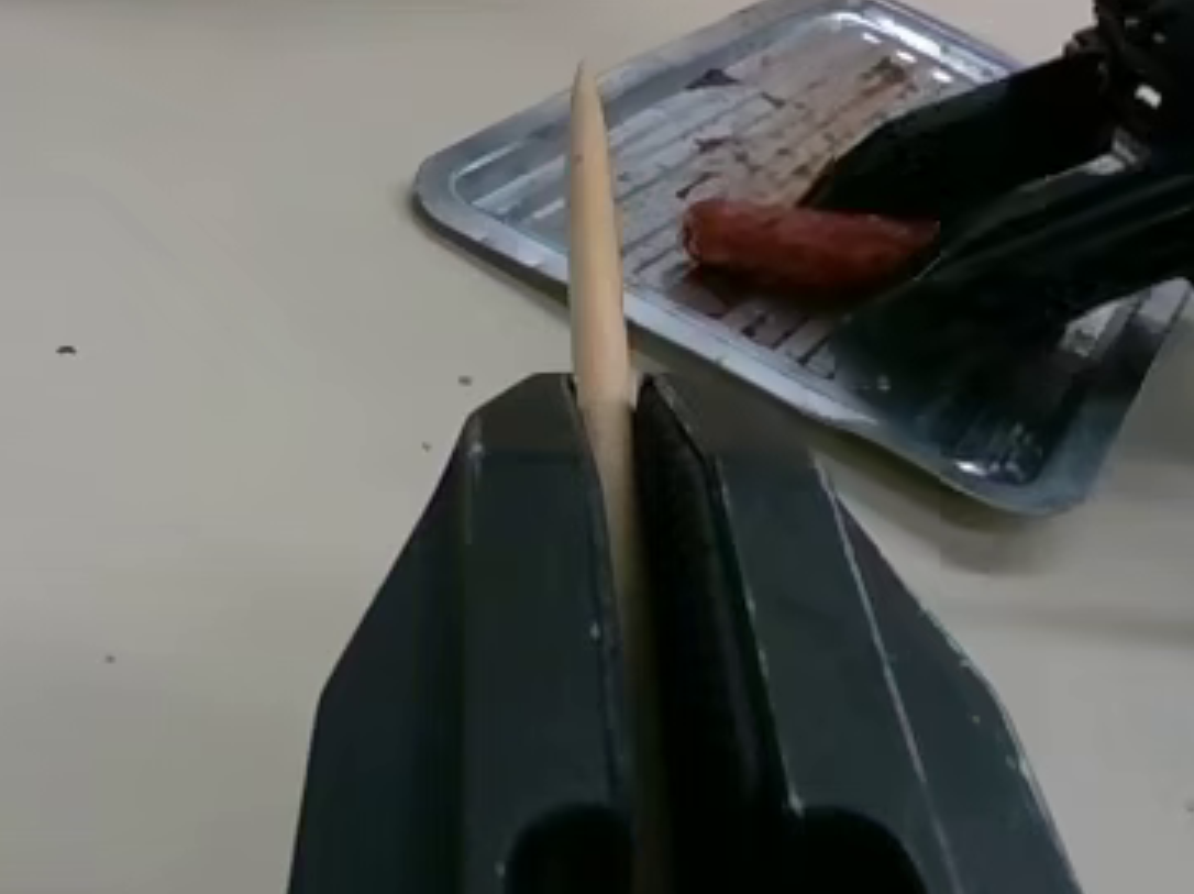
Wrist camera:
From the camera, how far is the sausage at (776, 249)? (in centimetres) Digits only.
26.2
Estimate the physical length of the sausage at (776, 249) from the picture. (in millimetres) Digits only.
46
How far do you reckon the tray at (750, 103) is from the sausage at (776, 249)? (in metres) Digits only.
0.097
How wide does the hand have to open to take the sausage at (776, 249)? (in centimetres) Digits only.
1.7
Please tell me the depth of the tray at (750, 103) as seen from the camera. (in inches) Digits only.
13.7
